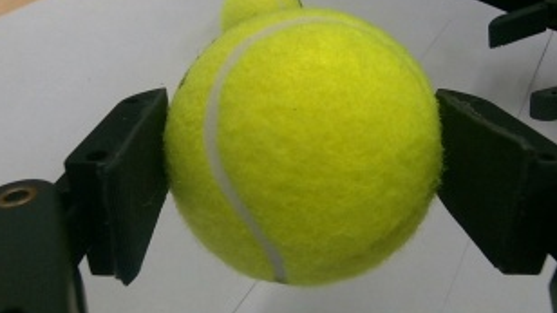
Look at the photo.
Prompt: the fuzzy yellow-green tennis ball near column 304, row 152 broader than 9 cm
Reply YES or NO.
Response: NO

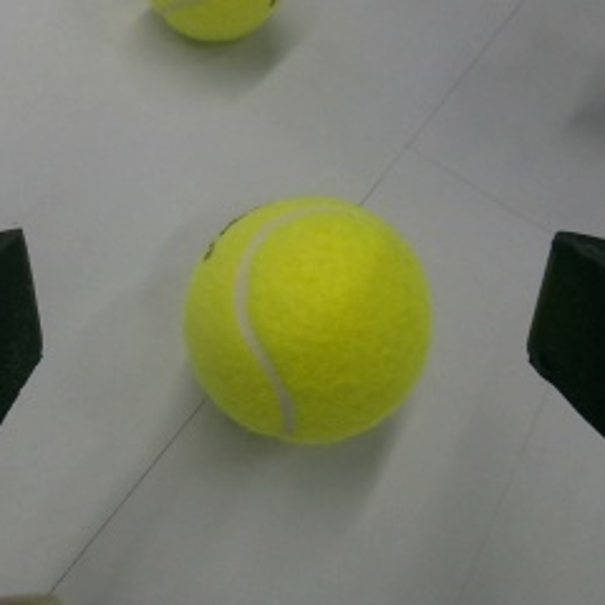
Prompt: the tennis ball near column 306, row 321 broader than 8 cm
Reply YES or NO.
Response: NO

